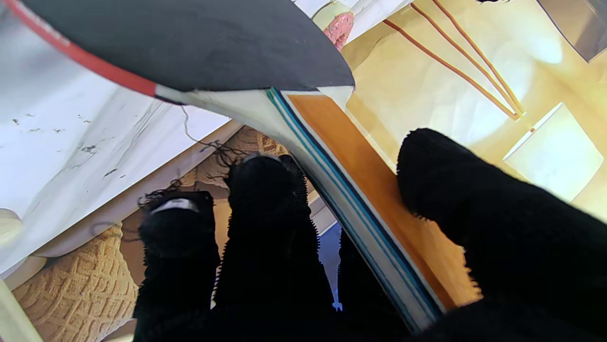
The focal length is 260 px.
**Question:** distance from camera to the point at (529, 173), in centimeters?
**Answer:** Roughly 56.6 centimeters

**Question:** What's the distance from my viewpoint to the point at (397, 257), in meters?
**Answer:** Roughly 0.075 meters

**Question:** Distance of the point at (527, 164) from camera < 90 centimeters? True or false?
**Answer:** True

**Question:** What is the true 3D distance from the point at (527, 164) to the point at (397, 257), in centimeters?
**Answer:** Roughly 68.5 centimeters

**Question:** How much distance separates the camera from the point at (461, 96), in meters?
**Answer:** Roughly 0.594 meters

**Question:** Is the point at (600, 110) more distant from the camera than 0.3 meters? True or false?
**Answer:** True

